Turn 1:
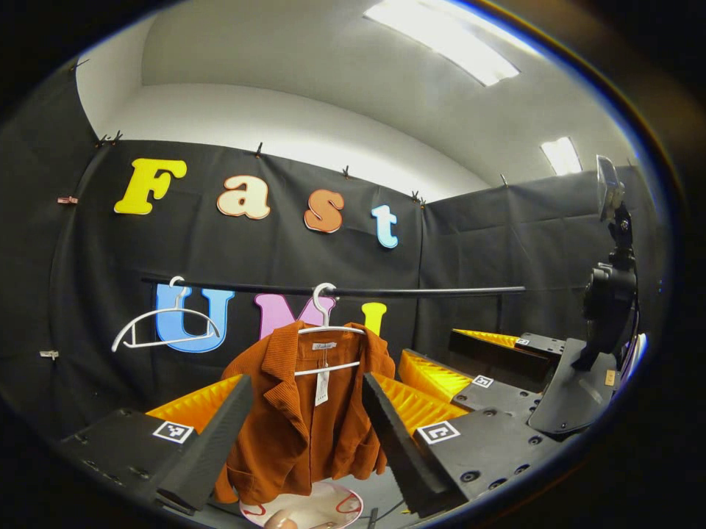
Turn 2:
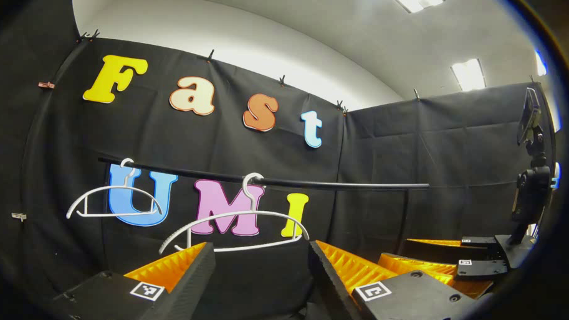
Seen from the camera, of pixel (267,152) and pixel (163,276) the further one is pixel (267,152).
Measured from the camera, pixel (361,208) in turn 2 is 105.4 cm away.
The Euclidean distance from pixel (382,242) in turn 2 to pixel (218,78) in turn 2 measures 132.9 cm.
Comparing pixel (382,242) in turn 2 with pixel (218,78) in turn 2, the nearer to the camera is pixel (382,242) in turn 2.
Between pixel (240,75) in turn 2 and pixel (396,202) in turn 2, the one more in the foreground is pixel (396,202) in turn 2.
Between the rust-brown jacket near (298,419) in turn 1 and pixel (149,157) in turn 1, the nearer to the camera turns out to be the rust-brown jacket near (298,419) in turn 1.
